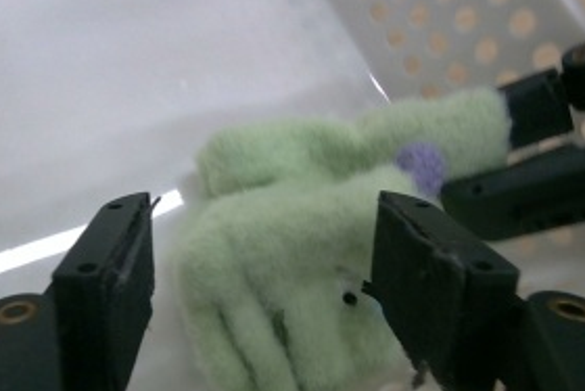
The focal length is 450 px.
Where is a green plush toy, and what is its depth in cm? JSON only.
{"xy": [289, 337], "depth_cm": 13.3}
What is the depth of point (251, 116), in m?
0.193
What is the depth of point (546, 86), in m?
0.130
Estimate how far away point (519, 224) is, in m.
0.127
